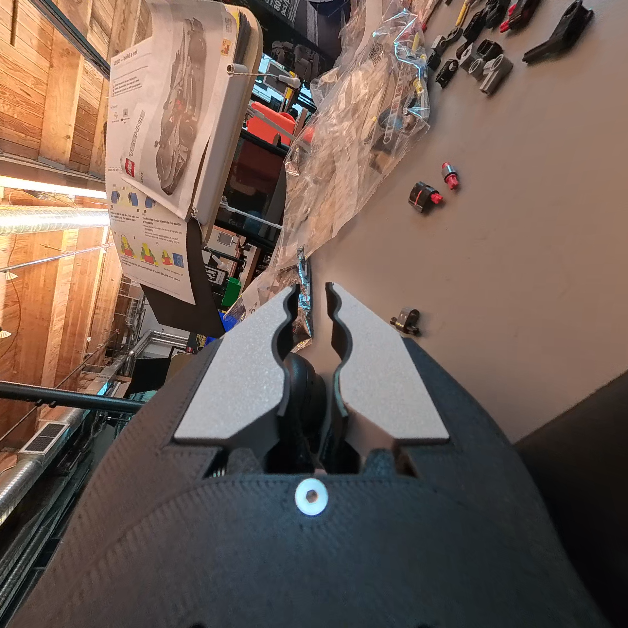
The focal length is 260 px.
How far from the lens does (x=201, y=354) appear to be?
87 mm

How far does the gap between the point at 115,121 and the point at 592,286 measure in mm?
742

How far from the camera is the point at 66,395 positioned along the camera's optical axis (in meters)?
0.858

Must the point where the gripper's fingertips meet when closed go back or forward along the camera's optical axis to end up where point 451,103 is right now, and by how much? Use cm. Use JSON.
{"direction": "forward", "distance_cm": 3.5}

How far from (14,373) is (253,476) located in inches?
250.42

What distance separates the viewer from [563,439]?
0.231ft

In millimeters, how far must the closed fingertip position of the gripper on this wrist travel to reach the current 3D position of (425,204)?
99

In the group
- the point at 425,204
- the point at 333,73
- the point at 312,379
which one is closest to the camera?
the point at 425,204

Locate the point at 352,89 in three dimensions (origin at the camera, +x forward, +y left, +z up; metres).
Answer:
(0.317, -0.046, 0.270)

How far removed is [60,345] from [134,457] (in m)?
6.889

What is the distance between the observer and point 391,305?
18.3cm

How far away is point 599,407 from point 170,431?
0.108 metres

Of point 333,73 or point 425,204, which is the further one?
point 333,73

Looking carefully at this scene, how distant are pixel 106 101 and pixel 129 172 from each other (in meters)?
5.849

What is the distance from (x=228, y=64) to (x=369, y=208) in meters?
0.283

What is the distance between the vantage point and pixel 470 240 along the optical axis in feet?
0.451

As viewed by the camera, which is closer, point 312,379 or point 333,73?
point 312,379

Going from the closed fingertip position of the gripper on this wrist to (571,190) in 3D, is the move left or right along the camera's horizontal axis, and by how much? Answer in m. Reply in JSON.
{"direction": "right", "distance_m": 0.099}

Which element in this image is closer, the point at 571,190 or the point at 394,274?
the point at 571,190

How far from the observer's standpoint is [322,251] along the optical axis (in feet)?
1.165

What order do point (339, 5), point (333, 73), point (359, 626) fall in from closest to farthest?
point (359, 626), point (333, 73), point (339, 5)

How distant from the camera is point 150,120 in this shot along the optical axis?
426 mm

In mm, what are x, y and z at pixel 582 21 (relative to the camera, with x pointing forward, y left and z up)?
(113, -115, 126)

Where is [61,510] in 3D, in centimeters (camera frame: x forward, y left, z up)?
(469.9, 451.3, -350.9)

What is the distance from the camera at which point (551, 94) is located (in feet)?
0.393

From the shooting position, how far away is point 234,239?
12.321 ft

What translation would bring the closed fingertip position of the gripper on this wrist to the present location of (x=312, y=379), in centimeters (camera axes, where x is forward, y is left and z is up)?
(6.1, 0.2, -6.9)
